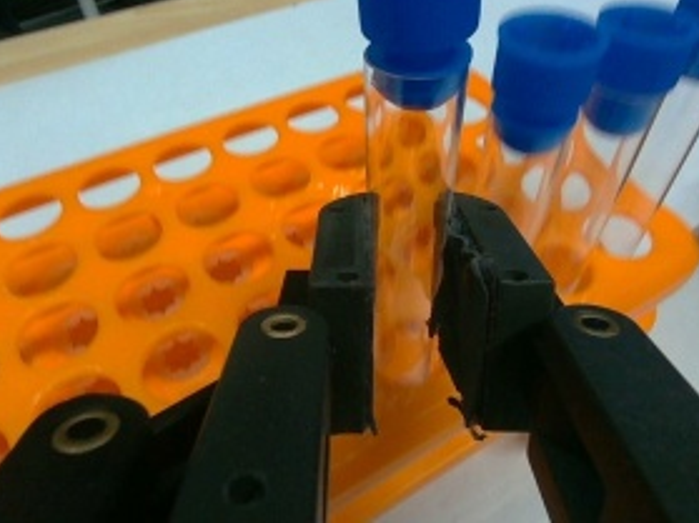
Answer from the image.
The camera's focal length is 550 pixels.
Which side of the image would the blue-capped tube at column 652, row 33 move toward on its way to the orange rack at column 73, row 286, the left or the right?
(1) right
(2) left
2
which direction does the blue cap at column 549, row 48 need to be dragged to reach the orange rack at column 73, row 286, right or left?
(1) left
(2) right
1
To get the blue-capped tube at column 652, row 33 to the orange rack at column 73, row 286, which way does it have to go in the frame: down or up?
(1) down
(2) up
1
